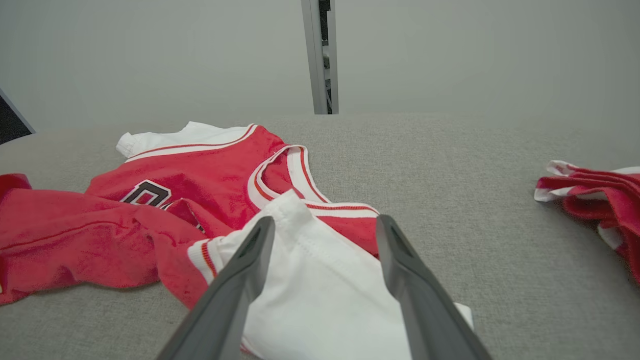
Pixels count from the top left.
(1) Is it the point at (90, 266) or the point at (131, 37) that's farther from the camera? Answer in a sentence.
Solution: The point at (131, 37) is further.
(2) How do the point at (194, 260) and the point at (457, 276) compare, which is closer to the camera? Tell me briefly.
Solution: The point at (194, 260), it seems.
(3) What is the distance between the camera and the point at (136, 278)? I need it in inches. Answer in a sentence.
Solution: It's roughly 6.4 in from the lens.
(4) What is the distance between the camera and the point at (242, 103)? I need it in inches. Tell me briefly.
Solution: Estimated at 26.5 in.
